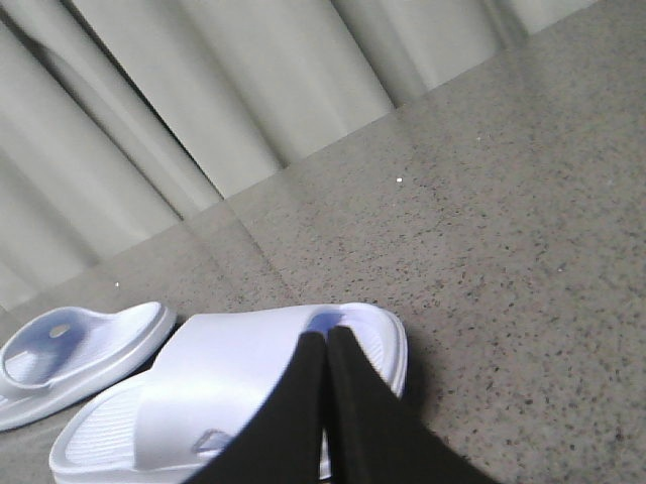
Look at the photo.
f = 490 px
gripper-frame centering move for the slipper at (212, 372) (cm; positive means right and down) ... [-5.4, 7.5]
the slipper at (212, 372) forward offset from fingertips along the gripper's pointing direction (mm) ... 100
